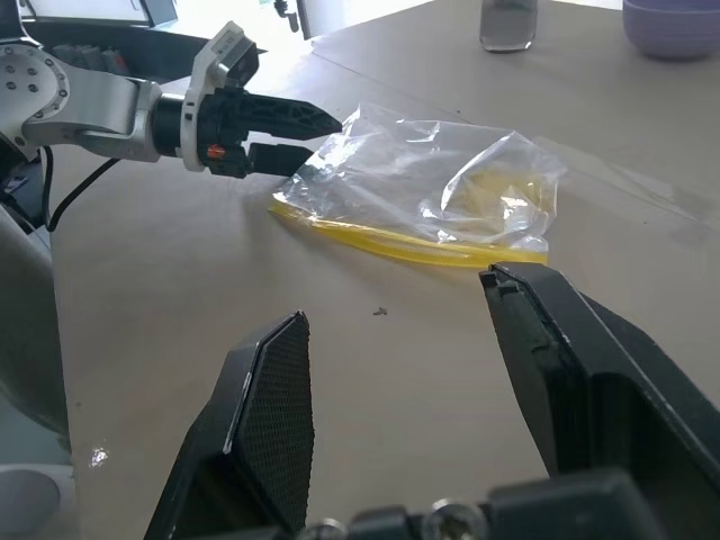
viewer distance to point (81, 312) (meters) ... 0.304
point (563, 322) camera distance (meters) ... 0.066
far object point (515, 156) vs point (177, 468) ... point (515, 156)
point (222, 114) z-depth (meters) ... 0.334
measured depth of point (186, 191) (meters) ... 0.413
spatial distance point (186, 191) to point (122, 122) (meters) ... 0.096
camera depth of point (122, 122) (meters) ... 0.326
